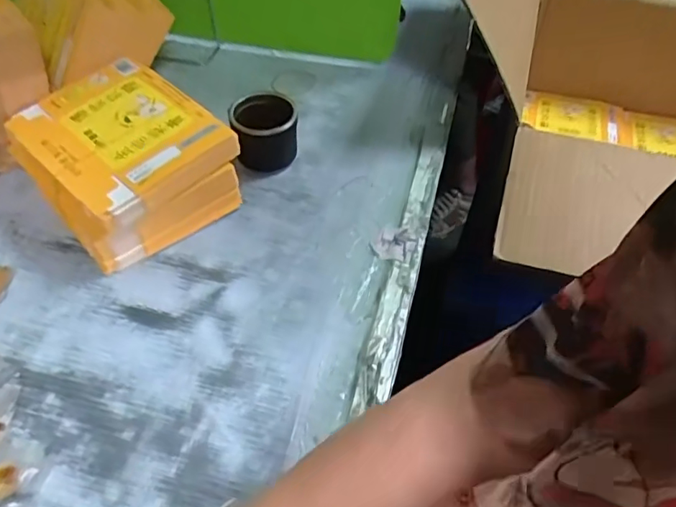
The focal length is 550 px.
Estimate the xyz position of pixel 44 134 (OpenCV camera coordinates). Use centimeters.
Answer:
(-26.0, -10.5, 49.8)

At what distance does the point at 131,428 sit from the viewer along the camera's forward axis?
40.2 centimetres

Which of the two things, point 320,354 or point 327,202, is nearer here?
point 320,354

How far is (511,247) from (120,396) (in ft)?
1.15

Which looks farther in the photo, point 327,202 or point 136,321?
point 327,202

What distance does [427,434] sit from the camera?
29.9cm

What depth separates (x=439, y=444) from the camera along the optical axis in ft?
0.97

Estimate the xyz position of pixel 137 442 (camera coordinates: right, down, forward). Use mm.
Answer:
(-141, 133, 397)

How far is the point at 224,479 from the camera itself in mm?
382

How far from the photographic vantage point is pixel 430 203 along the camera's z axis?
0.55 meters

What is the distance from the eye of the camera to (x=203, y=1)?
0.65 meters

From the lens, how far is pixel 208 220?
517 millimetres

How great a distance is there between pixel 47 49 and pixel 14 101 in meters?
0.08

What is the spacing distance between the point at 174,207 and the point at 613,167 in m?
0.42

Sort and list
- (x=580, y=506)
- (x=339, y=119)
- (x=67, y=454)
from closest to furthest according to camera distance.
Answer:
(x=580, y=506) → (x=67, y=454) → (x=339, y=119)

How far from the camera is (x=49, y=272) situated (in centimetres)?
48.9

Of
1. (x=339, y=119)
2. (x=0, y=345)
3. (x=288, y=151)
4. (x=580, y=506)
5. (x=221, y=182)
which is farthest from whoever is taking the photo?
(x=339, y=119)

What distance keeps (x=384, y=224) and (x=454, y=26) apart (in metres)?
0.35

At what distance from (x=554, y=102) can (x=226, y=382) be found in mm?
705

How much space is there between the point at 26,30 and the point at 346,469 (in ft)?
1.52

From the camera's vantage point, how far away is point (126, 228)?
1.526 feet

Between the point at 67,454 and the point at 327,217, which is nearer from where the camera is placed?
the point at 67,454

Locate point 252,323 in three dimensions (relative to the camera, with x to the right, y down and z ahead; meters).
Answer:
(-0.070, 0.057, 0.458)
